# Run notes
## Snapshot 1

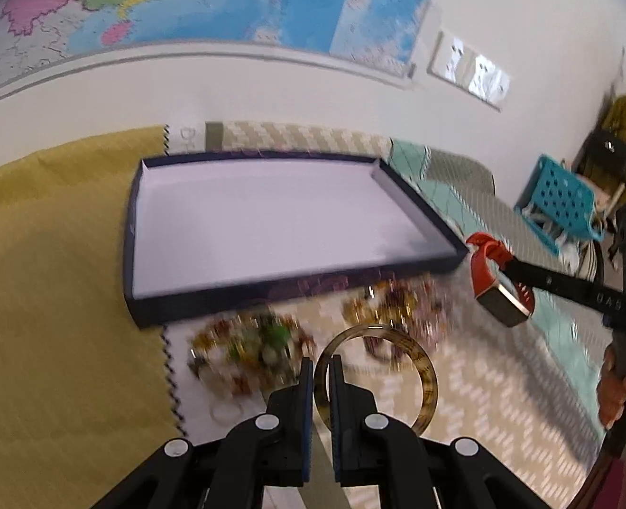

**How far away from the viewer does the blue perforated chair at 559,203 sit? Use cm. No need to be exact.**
65cm

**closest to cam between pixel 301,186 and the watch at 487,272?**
the watch at 487,272

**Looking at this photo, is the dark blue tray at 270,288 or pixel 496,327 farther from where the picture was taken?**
pixel 496,327

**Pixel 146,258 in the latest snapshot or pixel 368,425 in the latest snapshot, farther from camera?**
pixel 146,258 in the latest snapshot

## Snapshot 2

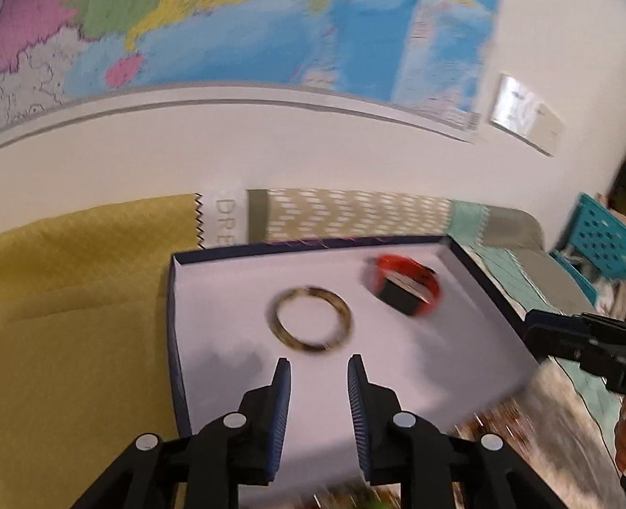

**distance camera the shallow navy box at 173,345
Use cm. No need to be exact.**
16cm

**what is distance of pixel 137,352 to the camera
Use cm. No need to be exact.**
17cm

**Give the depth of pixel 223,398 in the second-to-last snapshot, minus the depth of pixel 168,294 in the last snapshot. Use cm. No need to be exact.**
-4cm

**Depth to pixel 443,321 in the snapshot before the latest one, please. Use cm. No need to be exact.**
22cm

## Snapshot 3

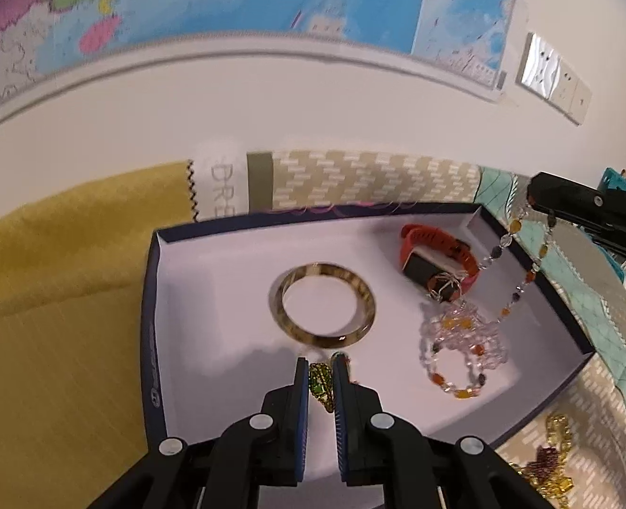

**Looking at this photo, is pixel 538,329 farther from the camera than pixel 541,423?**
yep

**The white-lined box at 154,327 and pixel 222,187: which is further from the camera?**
pixel 222,187

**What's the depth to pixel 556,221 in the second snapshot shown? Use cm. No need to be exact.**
61cm

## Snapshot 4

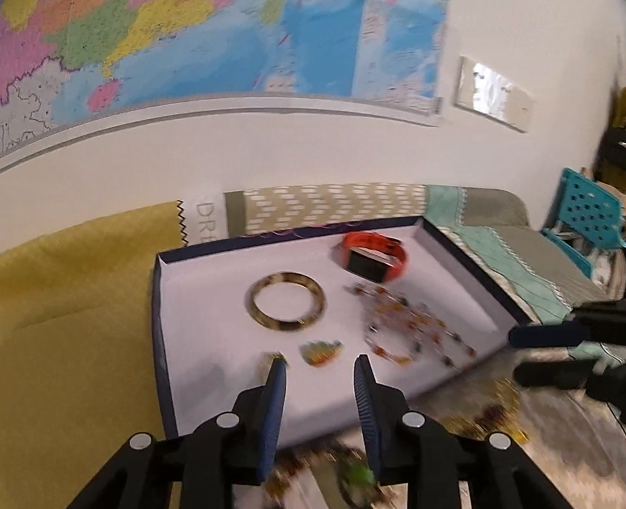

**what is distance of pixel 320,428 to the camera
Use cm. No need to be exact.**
15cm

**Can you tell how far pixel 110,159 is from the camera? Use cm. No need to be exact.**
24cm

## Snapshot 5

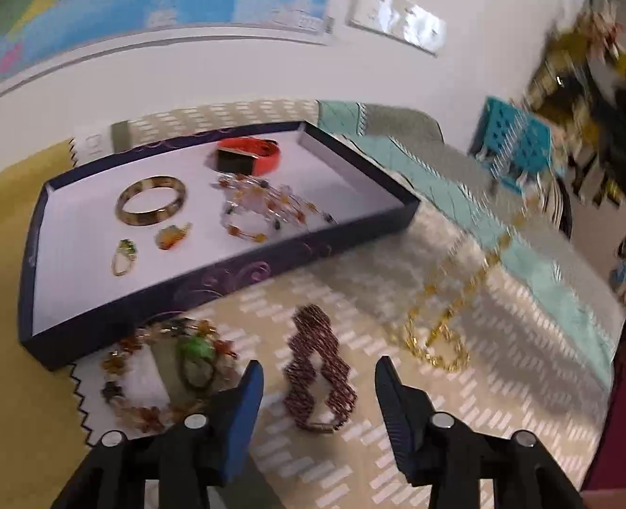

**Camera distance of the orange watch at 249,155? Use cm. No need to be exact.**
25cm

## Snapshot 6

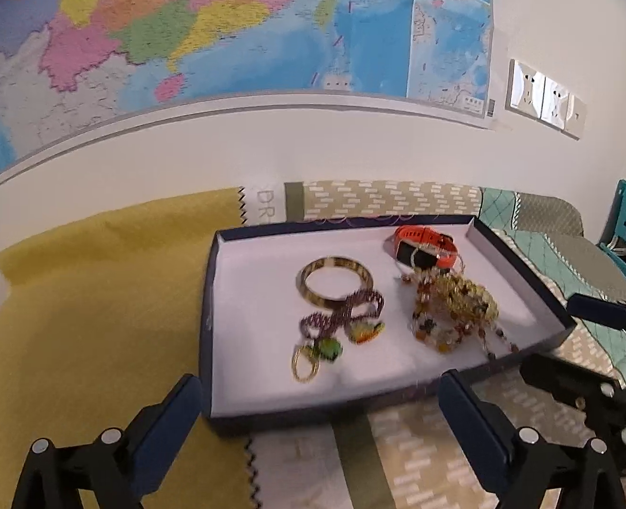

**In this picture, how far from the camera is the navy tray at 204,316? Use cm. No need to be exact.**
18cm

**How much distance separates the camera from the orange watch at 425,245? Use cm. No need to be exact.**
26cm

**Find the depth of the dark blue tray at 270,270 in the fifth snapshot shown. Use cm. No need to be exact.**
18cm

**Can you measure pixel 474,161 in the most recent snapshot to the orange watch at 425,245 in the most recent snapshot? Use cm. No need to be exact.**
23cm

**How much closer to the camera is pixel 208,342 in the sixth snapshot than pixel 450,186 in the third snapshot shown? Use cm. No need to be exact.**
16cm

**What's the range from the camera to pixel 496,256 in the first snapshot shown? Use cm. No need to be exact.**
20cm

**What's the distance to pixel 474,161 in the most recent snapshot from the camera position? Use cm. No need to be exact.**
38cm

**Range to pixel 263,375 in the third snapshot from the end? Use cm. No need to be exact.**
18cm

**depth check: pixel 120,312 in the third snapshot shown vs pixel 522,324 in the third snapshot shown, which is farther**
pixel 522,324 in the third snapshot shown

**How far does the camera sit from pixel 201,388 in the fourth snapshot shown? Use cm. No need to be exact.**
17cm

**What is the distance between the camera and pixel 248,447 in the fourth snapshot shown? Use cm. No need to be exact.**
6cm

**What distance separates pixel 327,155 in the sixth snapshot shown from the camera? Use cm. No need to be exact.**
35cm

